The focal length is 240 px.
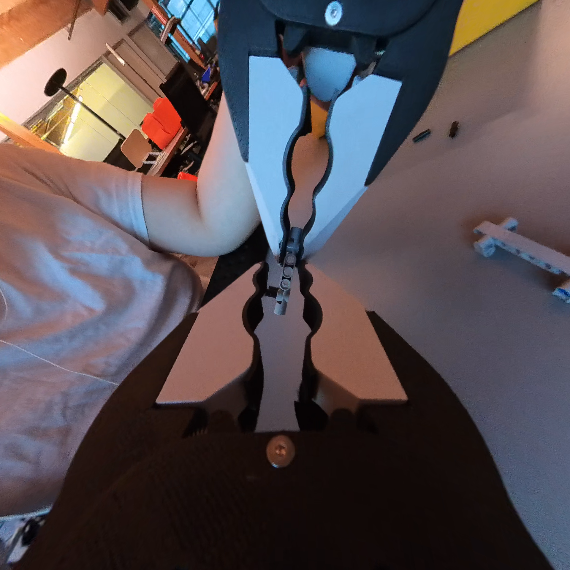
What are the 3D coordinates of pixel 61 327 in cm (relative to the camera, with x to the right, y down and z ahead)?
(-24.1, 4.6, 25.8)

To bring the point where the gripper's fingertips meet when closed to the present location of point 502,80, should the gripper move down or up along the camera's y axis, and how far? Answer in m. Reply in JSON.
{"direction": "up", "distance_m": 0.176}

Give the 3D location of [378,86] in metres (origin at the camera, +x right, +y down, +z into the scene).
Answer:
(0.039, -0.082, 0.098)

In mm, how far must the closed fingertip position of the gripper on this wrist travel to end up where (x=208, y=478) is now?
119

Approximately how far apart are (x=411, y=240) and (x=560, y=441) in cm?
14.6

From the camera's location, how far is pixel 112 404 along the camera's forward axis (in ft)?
0.206

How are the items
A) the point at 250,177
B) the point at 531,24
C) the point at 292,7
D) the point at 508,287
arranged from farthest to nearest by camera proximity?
the point at 531,24
the point at 508,287
the point at 250,177
the point at 292,7

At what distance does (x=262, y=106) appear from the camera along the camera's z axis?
108 mm

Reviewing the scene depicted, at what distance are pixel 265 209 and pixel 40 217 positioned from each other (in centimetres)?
29.1

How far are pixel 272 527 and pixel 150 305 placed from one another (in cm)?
32.5

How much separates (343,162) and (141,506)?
0.133 metres

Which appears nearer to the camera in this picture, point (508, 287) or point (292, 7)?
point (292, 7)

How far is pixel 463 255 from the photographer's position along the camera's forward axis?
0.564 feet

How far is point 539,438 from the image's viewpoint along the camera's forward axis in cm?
11.3

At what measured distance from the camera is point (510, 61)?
22.6cm

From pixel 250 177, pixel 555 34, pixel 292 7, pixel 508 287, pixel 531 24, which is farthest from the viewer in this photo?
pixel 531 24

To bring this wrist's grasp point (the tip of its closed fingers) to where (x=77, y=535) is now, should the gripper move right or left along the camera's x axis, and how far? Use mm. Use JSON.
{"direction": "left", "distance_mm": 33}

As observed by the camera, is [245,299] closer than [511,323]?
Yes

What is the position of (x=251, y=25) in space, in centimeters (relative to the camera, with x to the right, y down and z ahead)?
(-1.3, -10.3, 9.5)

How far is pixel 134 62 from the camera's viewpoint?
195.35 inches

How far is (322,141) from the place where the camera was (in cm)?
39.2

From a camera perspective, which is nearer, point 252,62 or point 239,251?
point 252,62

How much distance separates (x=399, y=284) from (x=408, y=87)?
0.131 meters

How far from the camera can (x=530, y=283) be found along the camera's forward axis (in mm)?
141

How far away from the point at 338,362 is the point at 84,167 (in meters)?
0.384

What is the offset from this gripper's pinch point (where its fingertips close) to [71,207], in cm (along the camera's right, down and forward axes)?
(-24.3, -7.5, 12.1)

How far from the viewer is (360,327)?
3.44 inches
